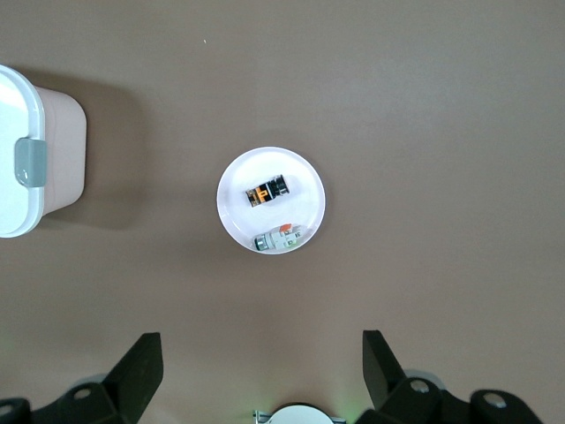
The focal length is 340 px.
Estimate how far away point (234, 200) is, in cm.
58.9
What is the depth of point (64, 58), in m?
0.574
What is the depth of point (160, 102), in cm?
57.5
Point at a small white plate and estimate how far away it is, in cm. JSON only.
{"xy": [301, 207], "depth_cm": 58.4}
